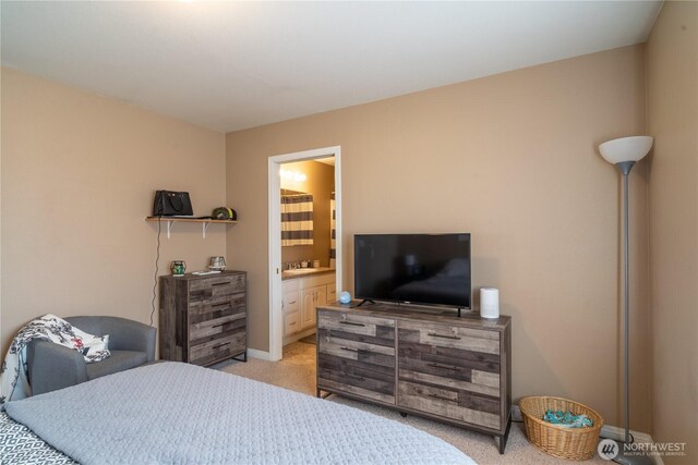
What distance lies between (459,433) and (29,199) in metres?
3.63

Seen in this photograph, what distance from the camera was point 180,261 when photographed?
363cm

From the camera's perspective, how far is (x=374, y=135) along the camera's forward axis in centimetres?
325

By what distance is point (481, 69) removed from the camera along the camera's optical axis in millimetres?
2635

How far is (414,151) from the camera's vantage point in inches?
120

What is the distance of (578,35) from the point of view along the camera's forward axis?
2.18 metres

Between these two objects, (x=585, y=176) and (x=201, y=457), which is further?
(x=585, y=176)

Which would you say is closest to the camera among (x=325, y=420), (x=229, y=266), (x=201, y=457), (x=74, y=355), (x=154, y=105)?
(x=201, y=457)

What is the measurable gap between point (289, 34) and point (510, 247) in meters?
2.15

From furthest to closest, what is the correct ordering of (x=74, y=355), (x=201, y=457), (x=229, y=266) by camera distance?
(x=229, y=266) > (x=74, y=355) > (x=201, y=457)

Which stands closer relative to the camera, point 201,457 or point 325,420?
point 201,457

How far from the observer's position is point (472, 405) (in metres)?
2.31

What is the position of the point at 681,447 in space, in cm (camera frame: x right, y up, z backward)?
(161, -104, -169)

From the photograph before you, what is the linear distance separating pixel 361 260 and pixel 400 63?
1.58m

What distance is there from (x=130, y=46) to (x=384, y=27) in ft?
5.44

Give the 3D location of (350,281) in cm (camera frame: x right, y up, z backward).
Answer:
(2, -48, -338)

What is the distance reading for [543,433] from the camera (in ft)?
7.15

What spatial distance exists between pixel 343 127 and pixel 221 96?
1.14m

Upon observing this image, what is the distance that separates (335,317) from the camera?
288 centimetres

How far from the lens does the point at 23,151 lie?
262 cm

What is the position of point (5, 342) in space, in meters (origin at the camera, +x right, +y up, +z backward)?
(-2.49, -0.80, -2.52)

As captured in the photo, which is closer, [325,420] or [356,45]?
[325,420]

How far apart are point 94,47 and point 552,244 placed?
3419 mm
